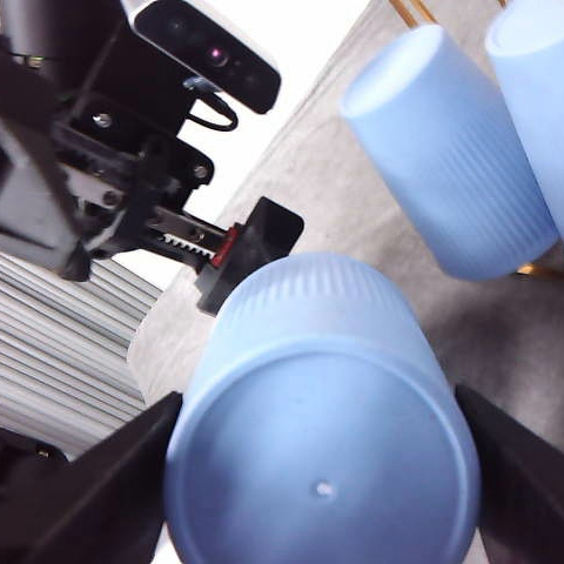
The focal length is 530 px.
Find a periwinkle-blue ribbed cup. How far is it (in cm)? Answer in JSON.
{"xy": [429, 118], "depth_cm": 22.5}
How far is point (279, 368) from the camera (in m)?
0.092
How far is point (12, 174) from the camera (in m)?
0.183
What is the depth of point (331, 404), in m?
0.093
